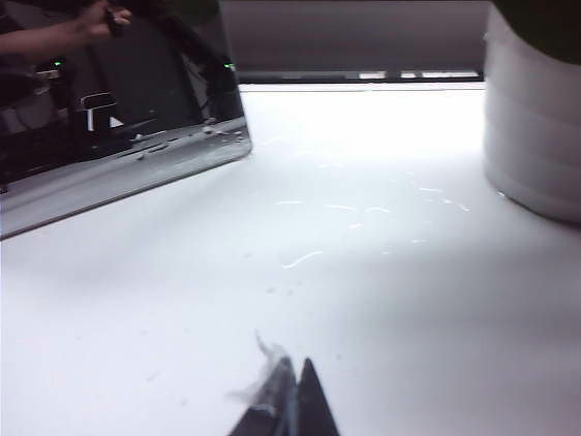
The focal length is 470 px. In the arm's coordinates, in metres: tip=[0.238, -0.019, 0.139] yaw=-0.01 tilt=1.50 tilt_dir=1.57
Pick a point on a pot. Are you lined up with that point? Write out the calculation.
Pot: pixel (574, 137)
Going straight down, the gripper lands: below the image
Offset right in the image ~ 0.139 m
Offset up in the image ~ 0.184 m
Image right, in the arm's axes = (cos(yaw), sin(yaw)) = (cos(-0.01), sin(-0.01)) = (1.000, -0.010)
Image up, in the arm's axes = (-sin(yaw), cos(yaw)) = (0.010, 1.000)
Move = offset right * image right + offset up * image up = 0.139 * (1.000, -0.010) + 0.184 * (0.010, 1.000) = (0.141, 0.183) m
New position = tip + move = (0.238, -0.019) + (0.141, 0.183) = (0.379, 0.164) m
Distance to move = sqrt(0.141**2 + 0.183**2) = 0.231 m
Lined up (within 0.02 m)? 0.231 >= 0.02, so no
